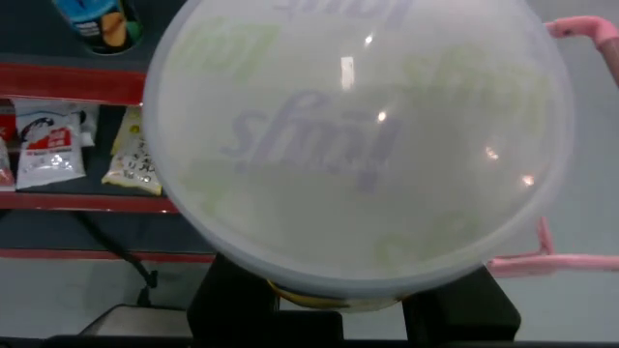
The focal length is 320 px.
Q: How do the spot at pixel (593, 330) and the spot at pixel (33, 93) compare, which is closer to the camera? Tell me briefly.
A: The spot at pixel (33, 93), by the look of it.
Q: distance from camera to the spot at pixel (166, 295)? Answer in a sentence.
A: I'd estimate 111.3 cm.
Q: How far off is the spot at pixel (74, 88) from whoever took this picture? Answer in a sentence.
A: I'd estimate 35.6 cm.
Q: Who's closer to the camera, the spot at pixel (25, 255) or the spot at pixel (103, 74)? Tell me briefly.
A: the spot at pixel (103, 74)
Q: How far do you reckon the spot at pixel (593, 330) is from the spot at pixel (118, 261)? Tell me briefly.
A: roughly 179.6 cm
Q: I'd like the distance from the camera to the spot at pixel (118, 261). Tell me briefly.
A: Around 111.7 cm.
